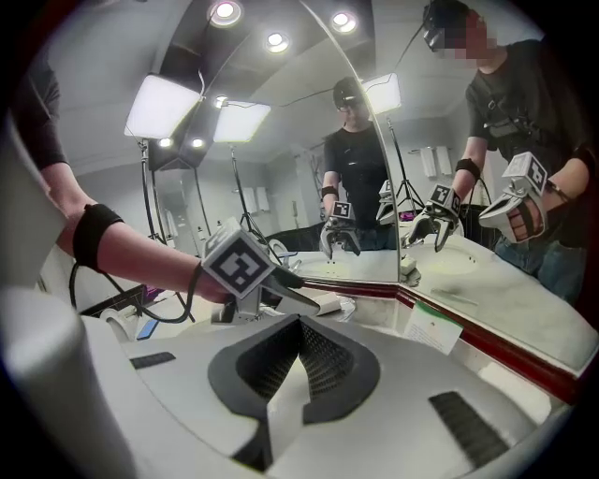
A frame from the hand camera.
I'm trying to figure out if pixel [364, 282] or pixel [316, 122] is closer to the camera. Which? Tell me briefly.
Going with pixel [364, 282].
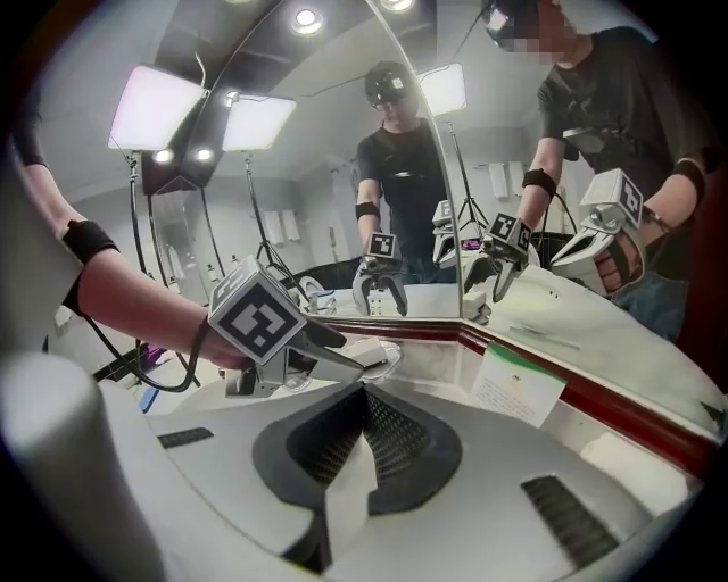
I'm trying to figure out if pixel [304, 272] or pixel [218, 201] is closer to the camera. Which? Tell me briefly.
Going with pixel [218, 201].
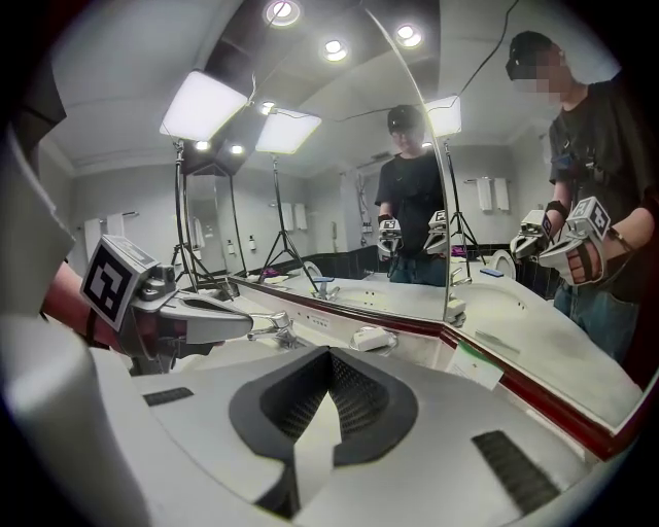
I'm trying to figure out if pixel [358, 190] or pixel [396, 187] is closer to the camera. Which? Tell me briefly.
Going with pixel [396, 187].
